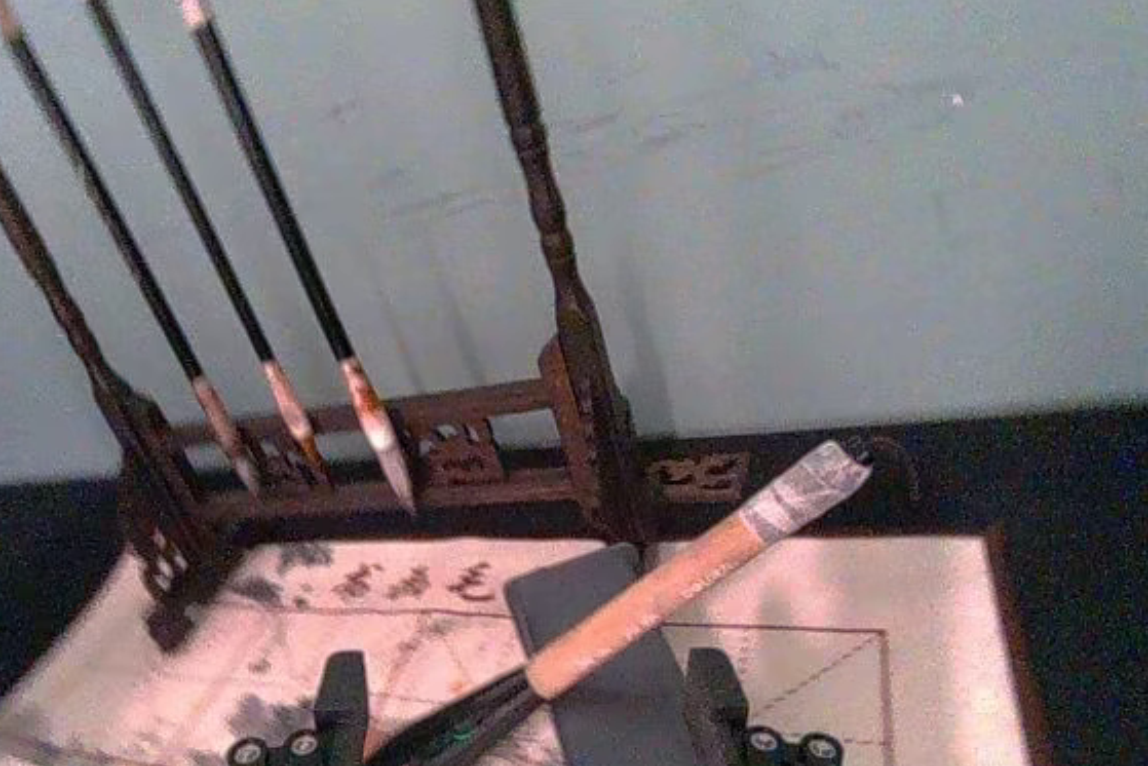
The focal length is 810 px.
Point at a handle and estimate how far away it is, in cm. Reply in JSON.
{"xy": [826, 475], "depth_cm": 21.0}
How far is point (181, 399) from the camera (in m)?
0.597
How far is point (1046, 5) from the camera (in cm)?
30.5
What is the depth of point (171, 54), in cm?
44.0
